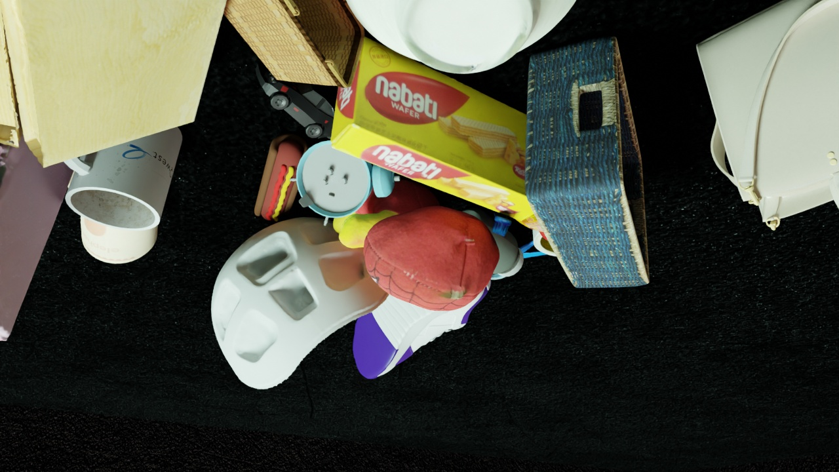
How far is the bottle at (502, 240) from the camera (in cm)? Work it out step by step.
Endpoints: (477, 208), (506, 277)
Real size ≈ 9.3 cm
Apparent size = √((506 - 477)² + (277 - 208)²) = 75 px
Focal length ≈ 600 px
Distance = focal length × real size / apparent size = 600 × 9.3 / 75 = 74.4 cm
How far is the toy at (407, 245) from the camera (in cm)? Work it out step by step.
Endpoints: (334, 221), (468, 303)
Real size ≈ 15.9 cm
Apparent size = √((468 - 334)² + (303 - 221)²) = 157 px
Distance = focal length × real size / apparent size = 600 × 15.9 / 157 = 60.8 cm
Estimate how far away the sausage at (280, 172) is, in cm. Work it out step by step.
Endpoints: (291, 135), (270, 220)
Real size ≈ 9.7 cm
Apparent size = √((291 - 270)² + (220 - 135)²) = 88 px
Distance = focal length × real size / apparent size = 600 × 9.7 / 88 = 66.1 cm
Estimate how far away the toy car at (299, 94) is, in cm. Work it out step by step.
Endpoints: (255, 68), (331, 130)
Real size ≈ 8.6 cm
Apparent size = √((331 - 255)² + (130 - 68)²) = 98 px
Distance = focal length × real size / apparent size = 600 × 8.6 / 98 = 52.7 cm
